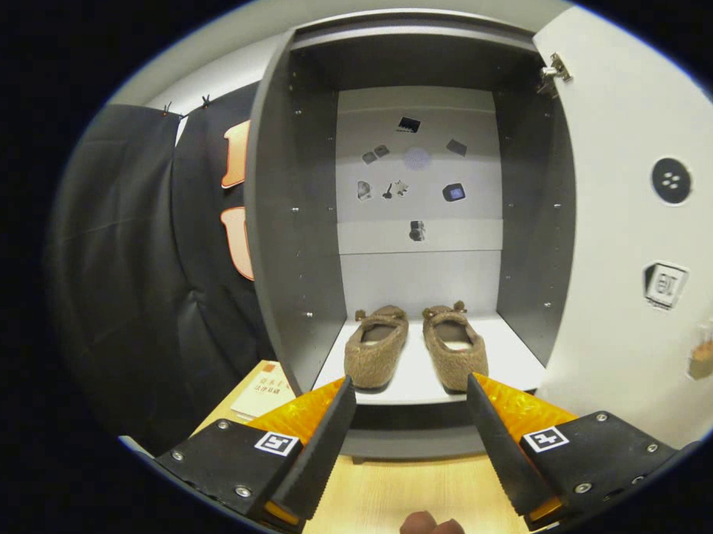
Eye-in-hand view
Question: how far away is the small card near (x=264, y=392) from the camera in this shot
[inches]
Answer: 21.8 in

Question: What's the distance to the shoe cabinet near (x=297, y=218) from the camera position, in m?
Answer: 0.338 m

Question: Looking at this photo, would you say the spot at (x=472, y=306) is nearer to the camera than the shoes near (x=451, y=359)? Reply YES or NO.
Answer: NO

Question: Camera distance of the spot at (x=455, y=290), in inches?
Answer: 20.1 in

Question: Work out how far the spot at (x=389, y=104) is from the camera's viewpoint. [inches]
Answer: 17.9 in

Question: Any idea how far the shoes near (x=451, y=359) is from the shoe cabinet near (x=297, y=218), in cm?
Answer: 28.6 cm

